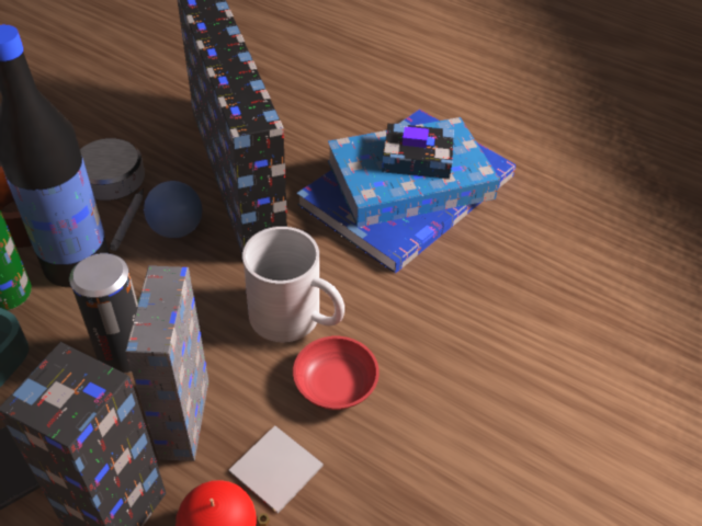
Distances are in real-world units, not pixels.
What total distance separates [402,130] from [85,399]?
1.767 feet

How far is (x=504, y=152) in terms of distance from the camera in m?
1.08

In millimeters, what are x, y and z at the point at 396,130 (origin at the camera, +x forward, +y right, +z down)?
(976, 55, -161)

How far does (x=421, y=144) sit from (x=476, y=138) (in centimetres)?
17.0

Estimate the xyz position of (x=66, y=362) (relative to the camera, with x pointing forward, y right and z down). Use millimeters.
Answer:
(600, -213, 74)

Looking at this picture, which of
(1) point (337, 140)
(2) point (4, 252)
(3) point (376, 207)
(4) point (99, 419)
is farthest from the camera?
(1) point (337, 140)

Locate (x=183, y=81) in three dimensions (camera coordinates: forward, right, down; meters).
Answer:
(1.159, -0.242, -0.263)

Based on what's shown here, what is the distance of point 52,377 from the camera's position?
591 millimetres

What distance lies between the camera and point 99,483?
61.4cm

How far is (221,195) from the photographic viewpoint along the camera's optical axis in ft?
3.30

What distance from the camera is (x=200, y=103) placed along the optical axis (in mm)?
997

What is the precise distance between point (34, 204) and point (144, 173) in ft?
0.74

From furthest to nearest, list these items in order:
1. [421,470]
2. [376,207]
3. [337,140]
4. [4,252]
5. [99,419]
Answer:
[337,140] → [376,207] → [4,252] → [421,470] → [99,419]

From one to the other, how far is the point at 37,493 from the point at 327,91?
0.67 m

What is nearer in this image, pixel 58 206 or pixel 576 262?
pixel 58 206

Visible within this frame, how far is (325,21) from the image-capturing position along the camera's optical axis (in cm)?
127.6

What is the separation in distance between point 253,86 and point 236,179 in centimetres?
10.2

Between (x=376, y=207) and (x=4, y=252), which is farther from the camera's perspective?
(x=376, y=207)

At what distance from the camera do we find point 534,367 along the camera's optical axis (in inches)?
33.43

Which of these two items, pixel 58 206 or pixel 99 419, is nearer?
pixel 99 419

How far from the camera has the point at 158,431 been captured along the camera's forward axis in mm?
723

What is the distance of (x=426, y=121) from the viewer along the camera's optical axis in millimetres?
1086

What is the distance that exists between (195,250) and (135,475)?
0.34 m
